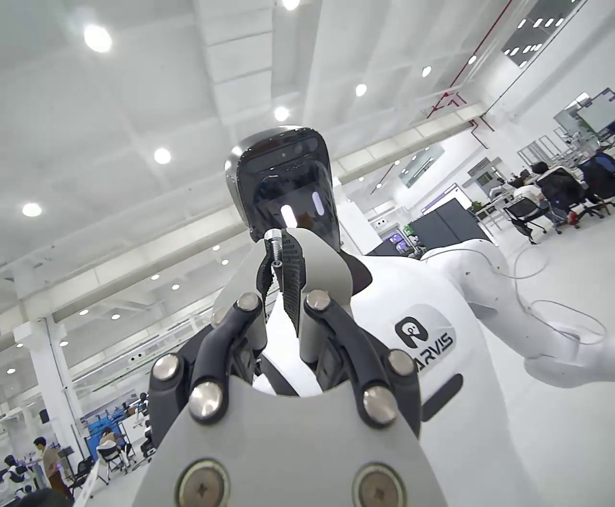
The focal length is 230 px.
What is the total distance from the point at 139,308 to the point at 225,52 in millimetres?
5958

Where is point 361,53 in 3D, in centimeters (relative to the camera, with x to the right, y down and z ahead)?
(121.0, -340.8, 384.5)

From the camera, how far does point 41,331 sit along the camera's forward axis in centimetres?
429.1

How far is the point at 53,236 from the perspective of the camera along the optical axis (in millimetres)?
3946

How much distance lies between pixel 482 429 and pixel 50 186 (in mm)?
4998

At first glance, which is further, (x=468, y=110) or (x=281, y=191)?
(x=468, y=110)

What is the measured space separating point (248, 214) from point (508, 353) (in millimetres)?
2664

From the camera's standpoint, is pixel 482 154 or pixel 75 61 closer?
pixel 75 61

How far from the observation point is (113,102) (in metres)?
2.87

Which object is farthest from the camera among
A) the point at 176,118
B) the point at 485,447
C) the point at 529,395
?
the point at 176,118

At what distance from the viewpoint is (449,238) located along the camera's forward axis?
399.7 cm

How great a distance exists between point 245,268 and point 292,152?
25.5 cm

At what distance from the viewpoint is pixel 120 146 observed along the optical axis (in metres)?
3.37

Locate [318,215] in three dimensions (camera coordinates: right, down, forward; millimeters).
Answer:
(38, -47, 354)

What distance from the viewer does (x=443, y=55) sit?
4694 millimetres

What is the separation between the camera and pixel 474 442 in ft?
0.77

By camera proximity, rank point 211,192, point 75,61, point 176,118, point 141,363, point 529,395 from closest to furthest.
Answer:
point 529,395 → point 75,61 → point 176,118 → point 211,192 → point 141,363

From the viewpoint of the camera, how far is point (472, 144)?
662.8cm

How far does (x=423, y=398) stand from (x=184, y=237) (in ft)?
17.57

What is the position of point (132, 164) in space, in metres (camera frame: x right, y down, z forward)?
(-2.604, -1.328, 3.693)

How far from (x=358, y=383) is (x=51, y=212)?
17.456 ft

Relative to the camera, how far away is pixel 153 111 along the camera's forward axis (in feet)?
10.57

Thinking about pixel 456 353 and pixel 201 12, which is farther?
pixel 201 12
